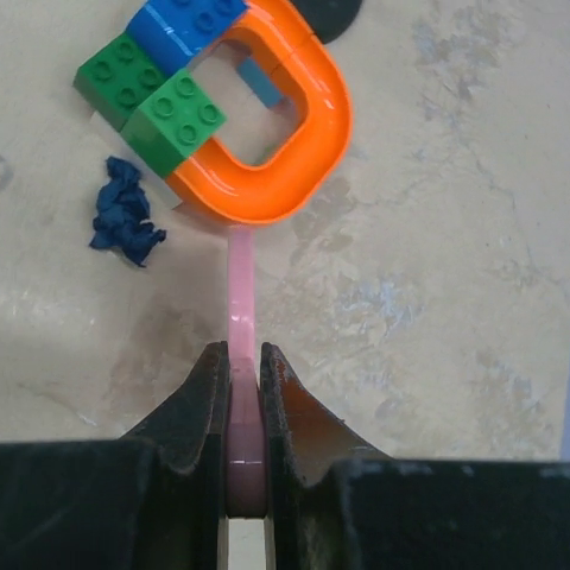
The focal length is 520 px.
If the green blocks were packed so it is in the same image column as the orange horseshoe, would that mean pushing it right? yes
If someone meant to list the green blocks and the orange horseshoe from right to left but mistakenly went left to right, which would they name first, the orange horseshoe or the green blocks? the green blocks
